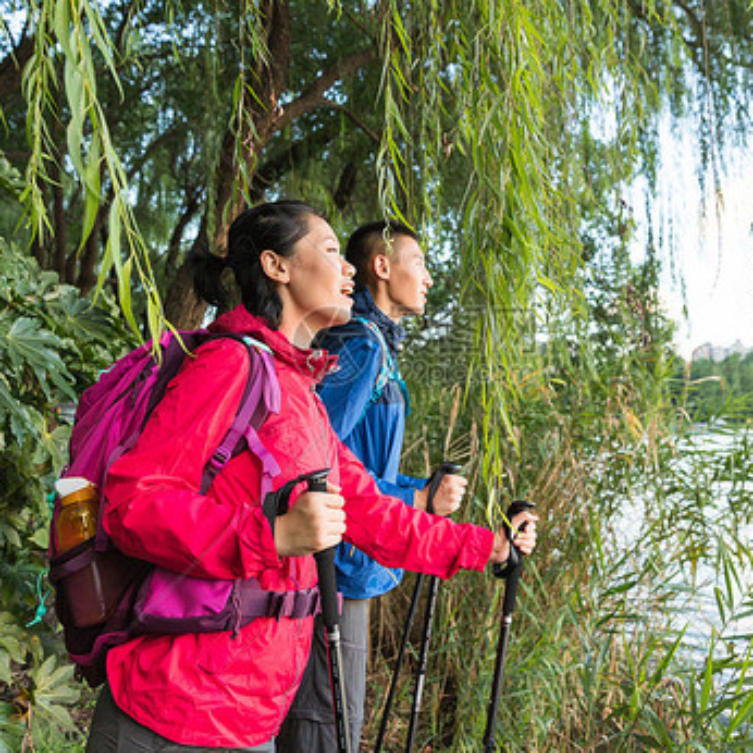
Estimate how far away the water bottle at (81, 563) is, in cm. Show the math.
Endpoints: (73, 477), (80, 628)
Physical size ≈ 19.2 cm
Size in the image = sqrt((80 - 73)^2 + (628 - 477)^2) = 151 px
Focal length ≈ 820 px
Distance from the camera = focal length * physical size / size in the image = 820 * 19.2 / 151 = 104.3 cm
